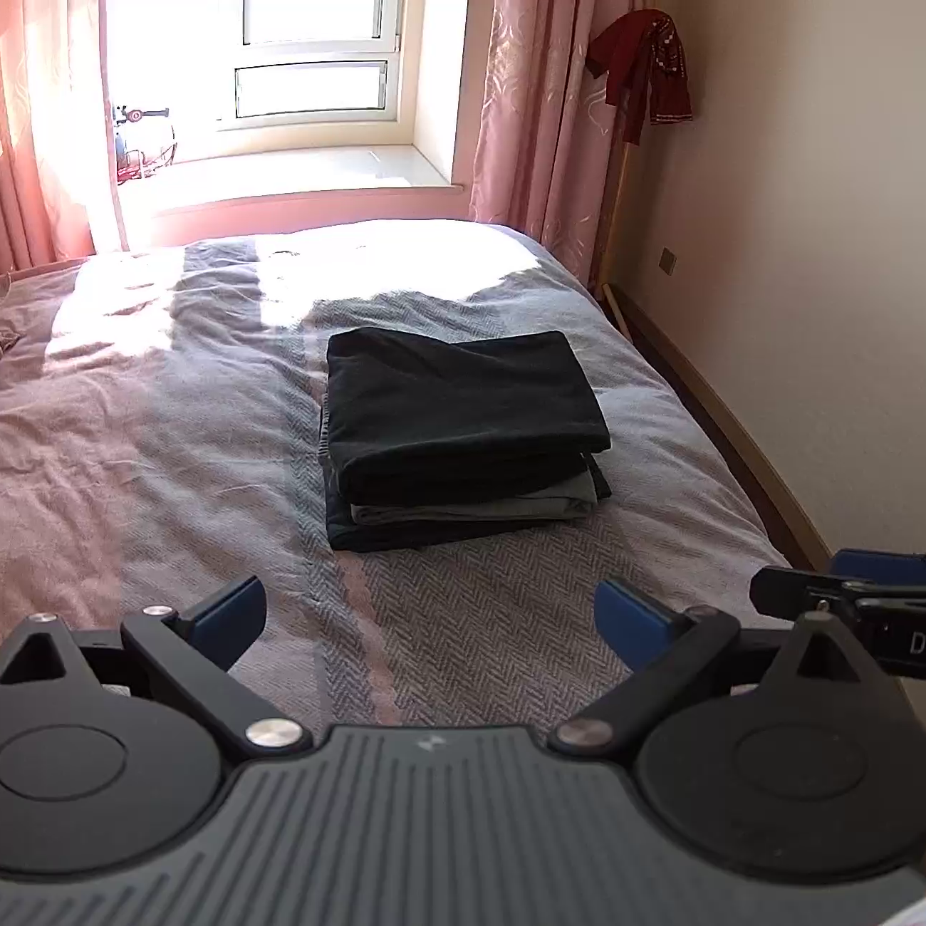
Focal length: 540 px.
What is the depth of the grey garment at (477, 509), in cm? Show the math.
Physical span: about 25.5 cm
Edges: (382, 524), (595, 491)
Span in the image = sqrt((595 - 382)^2 + (524 - 491)^2) = 216 px
Distance from the camera = focal length * physical span / span in the image = 540 * 25.5 / 216 = 63.8 cm
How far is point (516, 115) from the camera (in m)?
1.48
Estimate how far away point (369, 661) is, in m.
0.51
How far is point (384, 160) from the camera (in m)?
2.04
